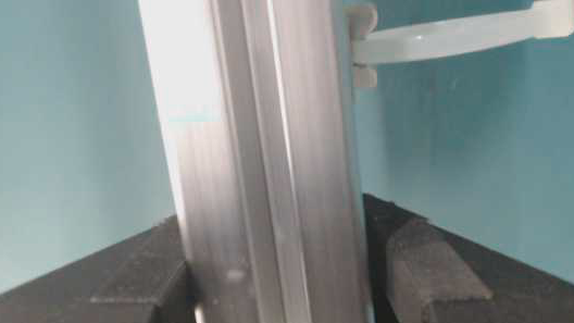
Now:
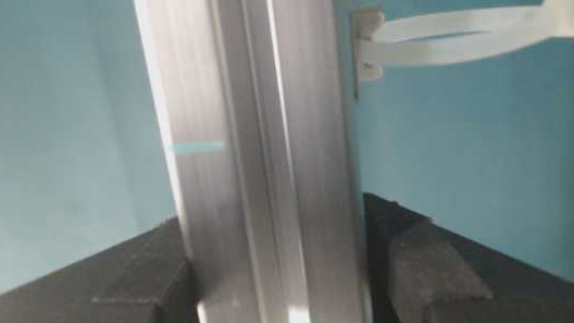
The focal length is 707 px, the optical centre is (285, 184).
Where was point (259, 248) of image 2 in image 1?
moved
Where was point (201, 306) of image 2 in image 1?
moved
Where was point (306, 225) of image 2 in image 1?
moved
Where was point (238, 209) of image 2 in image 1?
moved
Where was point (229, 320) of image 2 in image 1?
moved
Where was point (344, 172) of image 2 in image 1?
moved
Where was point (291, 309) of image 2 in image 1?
moved
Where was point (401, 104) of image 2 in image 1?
hidden
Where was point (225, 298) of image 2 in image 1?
moved
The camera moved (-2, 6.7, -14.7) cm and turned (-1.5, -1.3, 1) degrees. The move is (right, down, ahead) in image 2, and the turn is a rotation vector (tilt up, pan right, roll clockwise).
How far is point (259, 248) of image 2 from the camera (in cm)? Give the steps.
Match in image 1: it moved, so can't triangulate
Depth by eye ≈ 11.1 cm
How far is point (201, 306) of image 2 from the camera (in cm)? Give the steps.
Match in image 1: it moved, so can't triangulate
Depth by eye ≈ 11.4 cm
